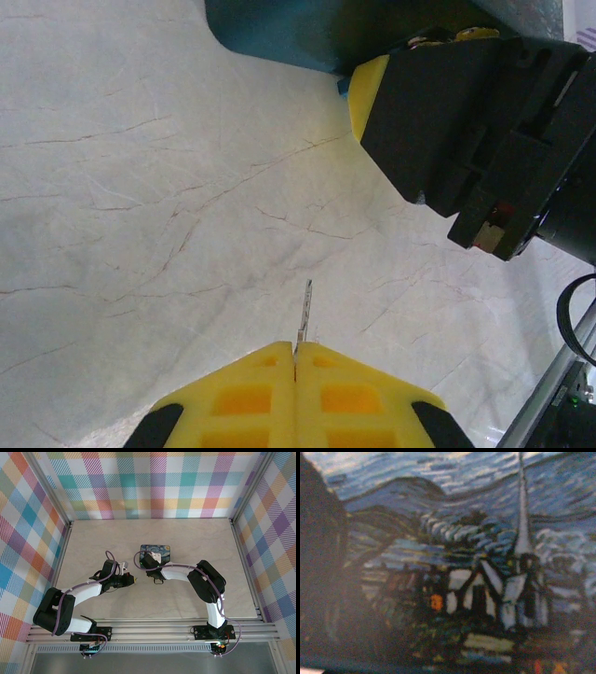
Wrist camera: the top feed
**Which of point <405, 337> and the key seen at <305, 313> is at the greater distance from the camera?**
point <405, 337>

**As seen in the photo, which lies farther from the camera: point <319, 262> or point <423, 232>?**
point <423, 232>

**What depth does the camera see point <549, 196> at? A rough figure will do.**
roughly 99 mm

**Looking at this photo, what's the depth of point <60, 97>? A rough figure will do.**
roughly 106 mm

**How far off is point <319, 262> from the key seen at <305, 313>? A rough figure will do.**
roughly 24 mm

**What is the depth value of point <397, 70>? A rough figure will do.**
roughly 137 mm

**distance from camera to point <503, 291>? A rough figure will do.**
roughly 322 mm

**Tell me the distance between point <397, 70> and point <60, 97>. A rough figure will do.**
roughly 114 mm

